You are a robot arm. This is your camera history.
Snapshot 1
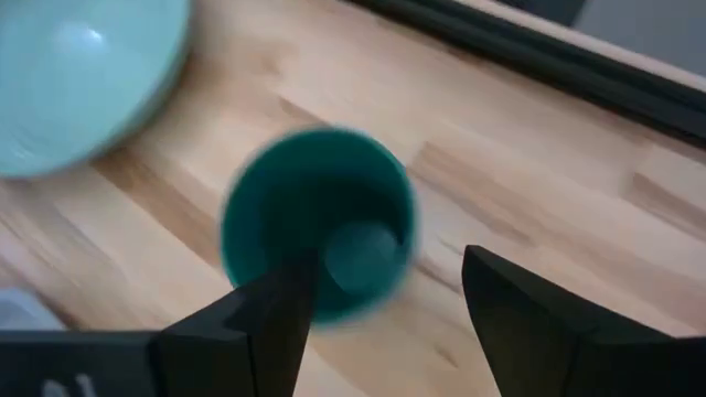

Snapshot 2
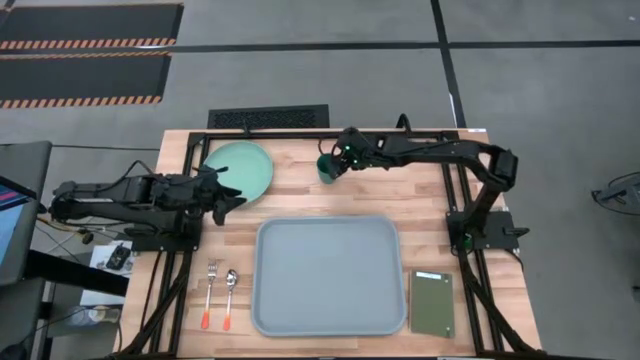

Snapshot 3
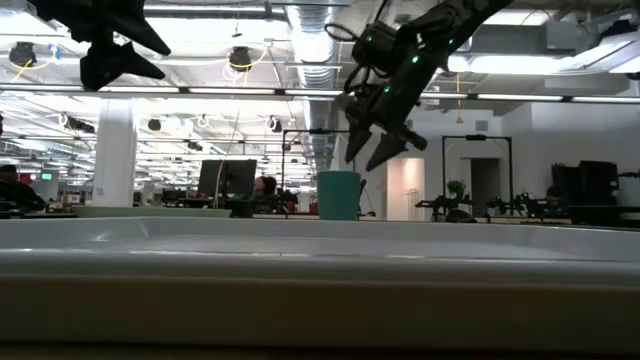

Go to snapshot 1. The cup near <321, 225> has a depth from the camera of 218 millimeters.
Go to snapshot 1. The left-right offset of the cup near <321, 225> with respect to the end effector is 33 millimeters to the left.
